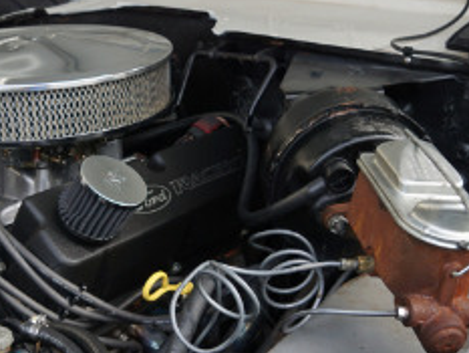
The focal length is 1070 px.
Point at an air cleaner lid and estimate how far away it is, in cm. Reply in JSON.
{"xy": [37, 57], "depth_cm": 142.4}
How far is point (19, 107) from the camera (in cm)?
129.1
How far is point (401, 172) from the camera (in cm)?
115.0
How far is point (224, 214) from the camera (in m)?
1.494
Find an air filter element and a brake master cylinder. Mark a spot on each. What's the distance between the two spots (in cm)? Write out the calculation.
Air filter element: at (41, 83), depth: about 128.8 cm
Brake master cylinder: at (421, 237), depth: about 110.3 cm
Difference in the image plane: about 45.1 cm
Depth difference = 128.8 - 110.3 = 18.5 cm
Total distance = sqrt(difference in the image plane^2 + depth difference^2) = sqrt(45.1^2 + 18.5^2) = 48.7 cm
